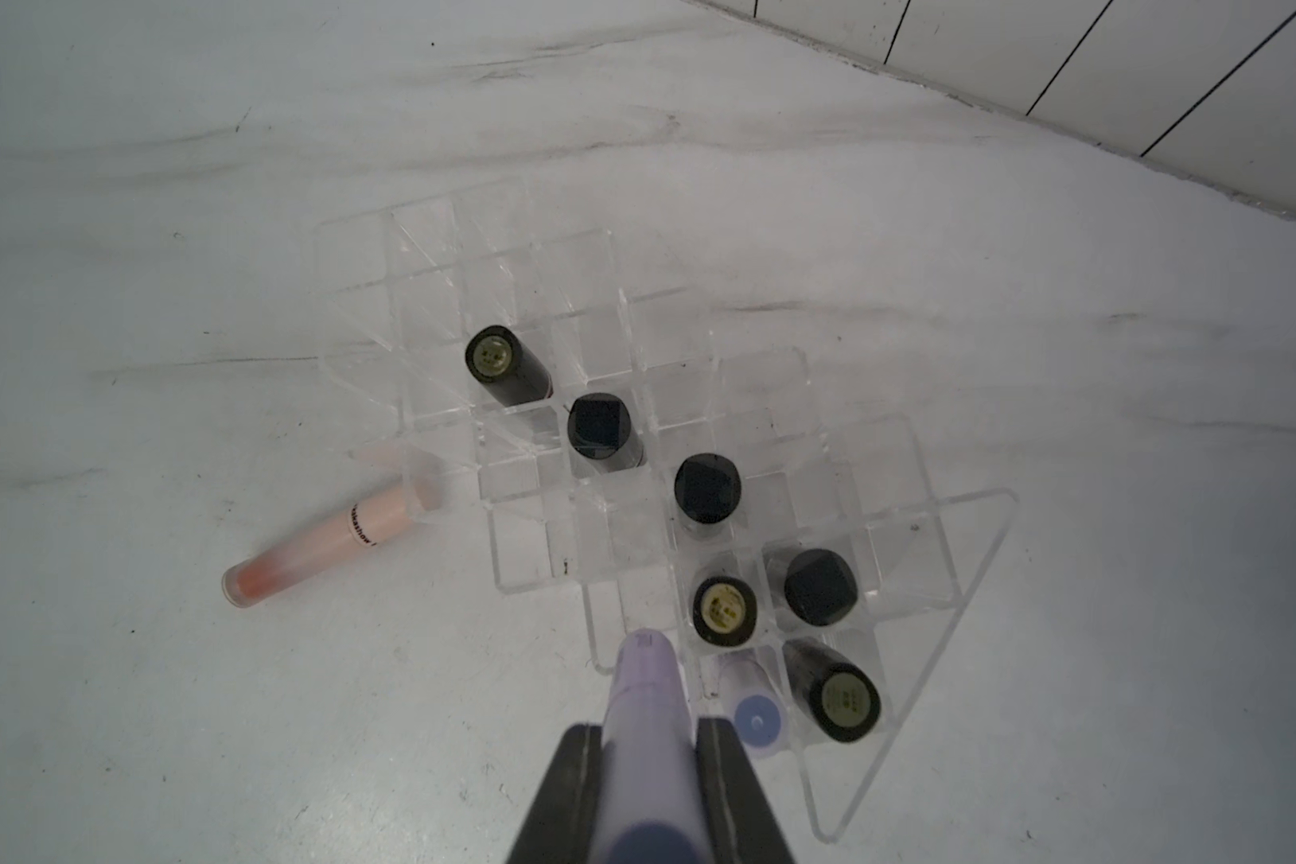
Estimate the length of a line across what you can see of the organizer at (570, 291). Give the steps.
Actual size ≈ 35.0 cm
Edges: (322, 225), (928, 675)
Apparent size = √((928 − 322)² + (675 − 225)²) = 755 px
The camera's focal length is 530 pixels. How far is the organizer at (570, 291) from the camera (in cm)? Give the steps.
Distance = focal length × actual size ÷ apparent size = 530 × 35.0 ÷ 755 = 24.6 cm
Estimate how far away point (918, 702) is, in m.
0.213
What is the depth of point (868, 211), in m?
0.255
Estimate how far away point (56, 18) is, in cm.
33.1
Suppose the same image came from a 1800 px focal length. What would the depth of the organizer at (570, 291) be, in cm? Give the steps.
Distance = focal length × actual size ÷ apparent size = 1800 × 35.0 ÷ 755 = 83.4 cm
